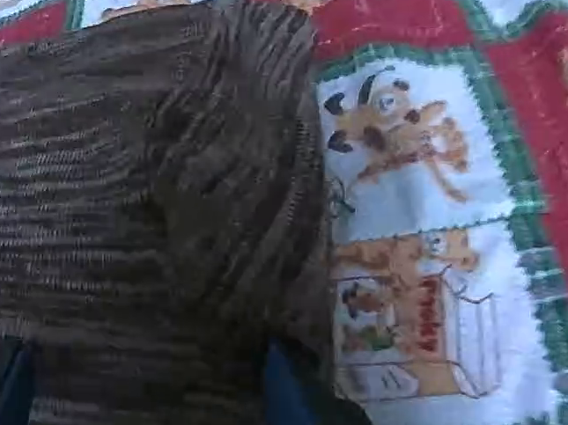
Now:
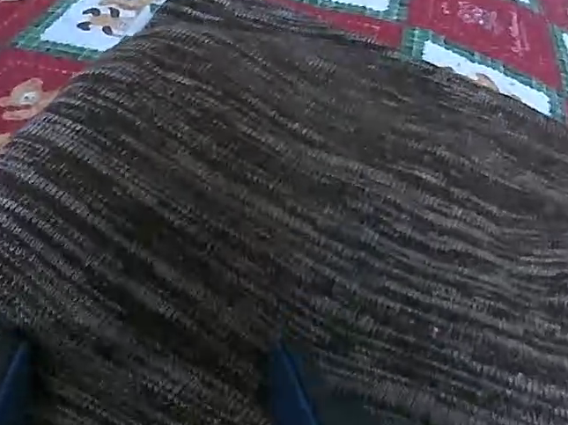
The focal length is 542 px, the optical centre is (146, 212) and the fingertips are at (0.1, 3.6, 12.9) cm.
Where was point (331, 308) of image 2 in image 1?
out of view
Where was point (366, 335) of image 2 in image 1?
out of view
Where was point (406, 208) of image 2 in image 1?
[0, 177]
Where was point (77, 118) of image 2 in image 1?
out of view
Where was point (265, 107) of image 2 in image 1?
out of view
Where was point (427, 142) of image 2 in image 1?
[22, 111]
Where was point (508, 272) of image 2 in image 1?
[86, 191]
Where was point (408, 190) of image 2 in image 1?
[3, 163]
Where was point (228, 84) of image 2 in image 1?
out of view
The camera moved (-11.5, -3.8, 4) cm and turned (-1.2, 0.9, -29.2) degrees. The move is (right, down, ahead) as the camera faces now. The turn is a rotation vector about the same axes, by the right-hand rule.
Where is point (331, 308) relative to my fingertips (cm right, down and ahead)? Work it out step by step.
In image 1: out of view, so can't triangulate
Depth: about 12.5 cm
Right of the camera: about 4.5 cm
Down from the camera: about 2.3 cm
From the fingertips = (right, down, depth) - fingertips = (4.5, 2.3, 12.5) - (0.1, 3.6, 12.9) = (4.4, -1.3, -0.4) cm
Between the fingers? maybe
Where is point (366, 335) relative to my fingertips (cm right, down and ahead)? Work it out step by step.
In image 1: out of view, so can't triangulate
Depth: about 12.1 cm
Right of the camera: about 5.3 cm
Down from the camera: about 3.0 cm
From the fingertips = (right, down, depth) - fingertips = (5.3, 3.0, 12.1) - (0.1, 3.6, 12.9) = (5.2, -0.6, -0.8) cm
Between the fingers? no
